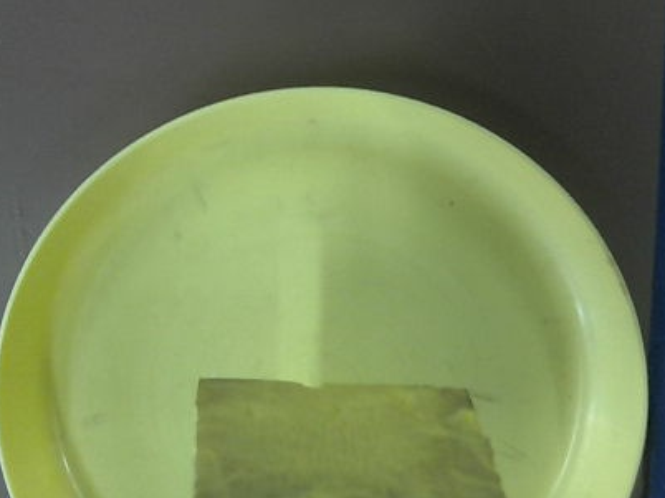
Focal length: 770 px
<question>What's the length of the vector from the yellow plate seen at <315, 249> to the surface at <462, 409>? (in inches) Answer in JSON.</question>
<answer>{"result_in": 3.0}</answer>
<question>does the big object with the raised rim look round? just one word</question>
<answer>yes</answer>
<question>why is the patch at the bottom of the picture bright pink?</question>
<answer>it isn't pink, the patch at the bottom is a dull olive-brown.</answer>
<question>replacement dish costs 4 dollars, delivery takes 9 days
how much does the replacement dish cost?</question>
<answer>the replacement dish costs 4 dollars.</answer>
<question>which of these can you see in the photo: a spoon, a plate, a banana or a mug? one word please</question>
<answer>plate</answer>
